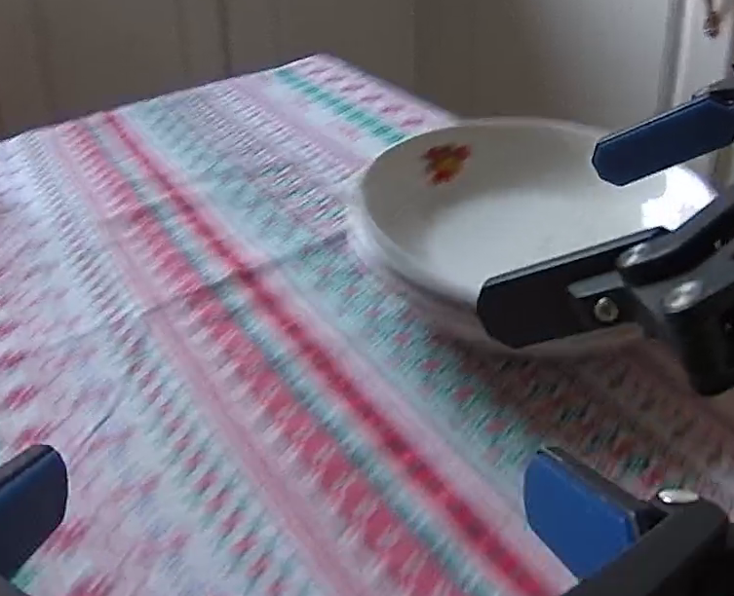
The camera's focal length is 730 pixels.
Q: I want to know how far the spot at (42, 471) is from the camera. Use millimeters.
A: Somewhere near 124 mm.
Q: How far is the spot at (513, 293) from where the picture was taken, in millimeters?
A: The spot at (513, 293) sits about 186 mm away.
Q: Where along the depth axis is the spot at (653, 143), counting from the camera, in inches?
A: About 9.6 in.
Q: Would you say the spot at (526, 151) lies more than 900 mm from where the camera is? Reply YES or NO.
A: NO
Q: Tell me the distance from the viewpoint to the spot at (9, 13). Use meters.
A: Close to 0.885 m.
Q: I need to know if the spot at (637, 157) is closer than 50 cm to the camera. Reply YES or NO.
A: YES
